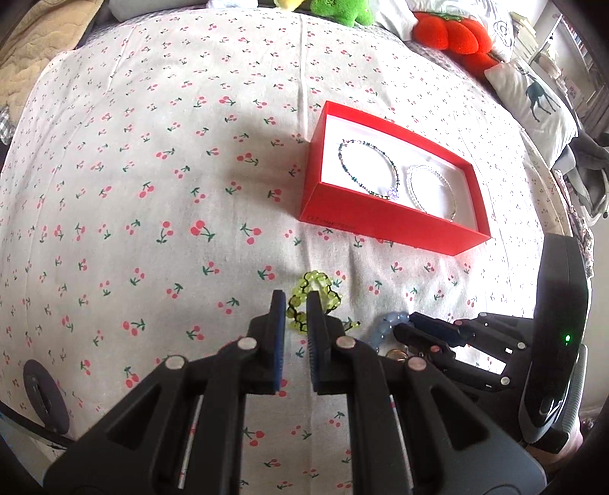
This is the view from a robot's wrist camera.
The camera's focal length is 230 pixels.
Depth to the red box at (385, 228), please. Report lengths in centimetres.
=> In camera coordinates, the red box at (385, 228) has a depth of 18.3 cm.
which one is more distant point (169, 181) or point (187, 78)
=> Given point (169, 181) and point (187, 78), the farther one from the lens is point (187, 78).
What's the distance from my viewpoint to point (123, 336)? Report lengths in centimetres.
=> From the viewpoint of this photo, point (123, 336) is 12.7 cm away.
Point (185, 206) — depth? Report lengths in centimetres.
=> Point (185, 206) lies at roughly 16.9 cm from the camera.
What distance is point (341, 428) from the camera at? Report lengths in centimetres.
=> The distance from the camera to point (341, 428) is 13.2 cm.
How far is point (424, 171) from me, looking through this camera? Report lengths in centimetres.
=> Point (424, 171) appears at a camera distance of 20.1 cm.
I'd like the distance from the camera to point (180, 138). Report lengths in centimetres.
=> The distance from the camera to point (180, 138) is 19.2 cm.
